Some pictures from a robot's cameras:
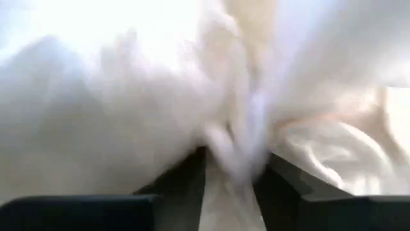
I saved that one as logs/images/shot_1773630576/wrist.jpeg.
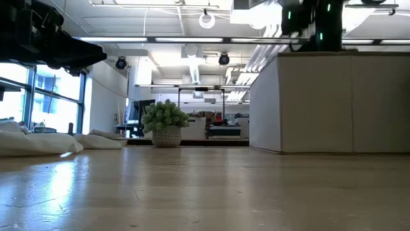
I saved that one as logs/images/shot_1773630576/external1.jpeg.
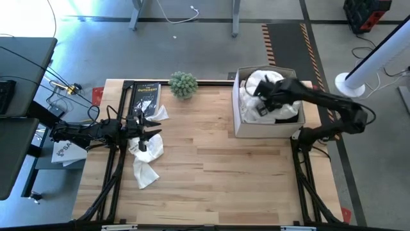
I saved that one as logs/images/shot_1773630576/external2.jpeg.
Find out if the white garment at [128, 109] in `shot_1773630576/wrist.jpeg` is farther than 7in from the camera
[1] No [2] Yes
[1]
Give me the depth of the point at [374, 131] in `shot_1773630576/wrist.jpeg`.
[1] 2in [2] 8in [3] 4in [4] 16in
[3]
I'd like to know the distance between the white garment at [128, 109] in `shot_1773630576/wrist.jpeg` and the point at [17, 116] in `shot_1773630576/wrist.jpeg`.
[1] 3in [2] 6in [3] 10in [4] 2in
[4]
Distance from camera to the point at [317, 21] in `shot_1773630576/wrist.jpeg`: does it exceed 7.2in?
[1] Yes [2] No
[2]
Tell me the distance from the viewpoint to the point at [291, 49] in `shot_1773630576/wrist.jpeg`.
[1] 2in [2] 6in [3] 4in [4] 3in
[3]
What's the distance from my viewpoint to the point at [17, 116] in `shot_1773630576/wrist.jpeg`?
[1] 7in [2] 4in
[2]
